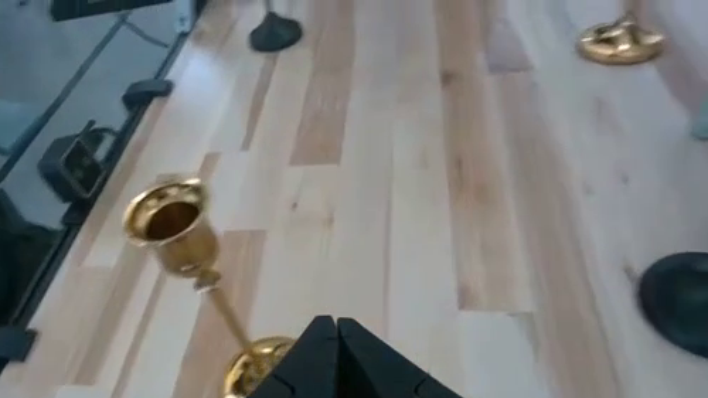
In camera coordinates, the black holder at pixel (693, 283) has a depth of 0.24 m.
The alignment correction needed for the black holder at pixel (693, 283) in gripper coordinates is 0.20 m right and 0.04 m down.
